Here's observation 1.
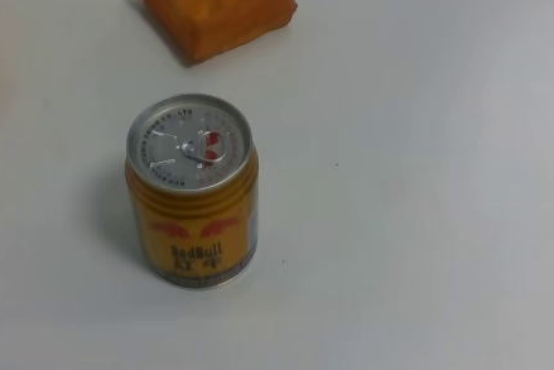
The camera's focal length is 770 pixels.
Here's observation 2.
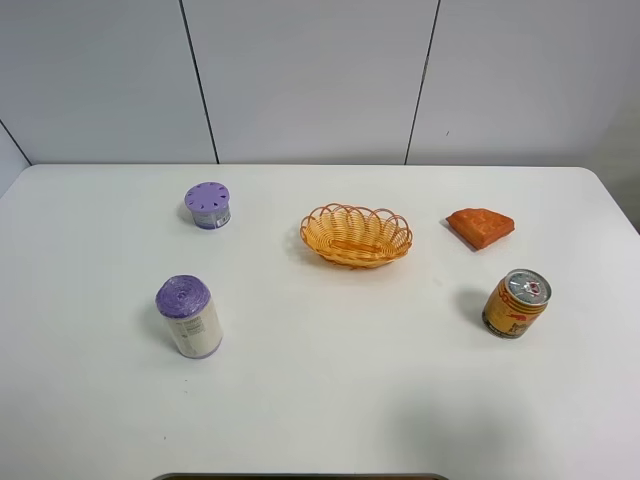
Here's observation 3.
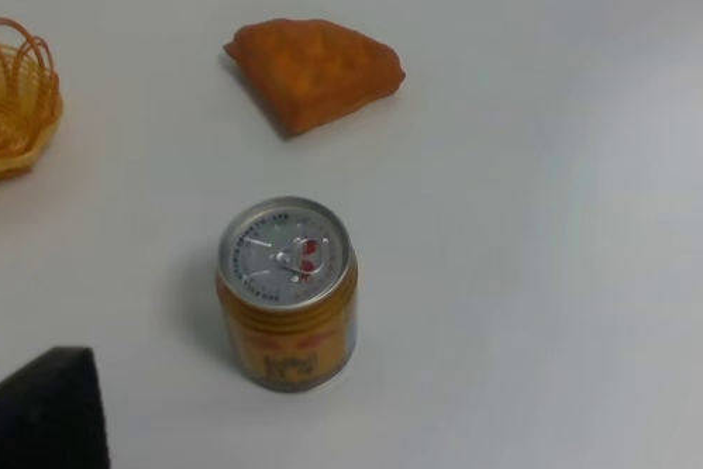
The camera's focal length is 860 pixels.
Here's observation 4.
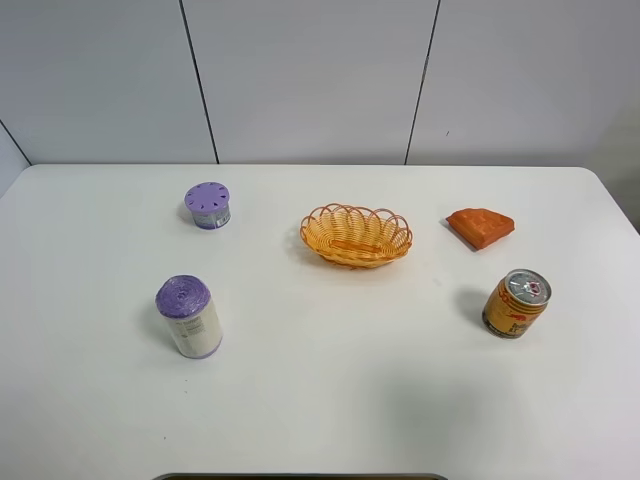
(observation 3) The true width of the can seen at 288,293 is 0.06 m.
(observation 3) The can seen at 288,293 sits 0.37 m from the camera.
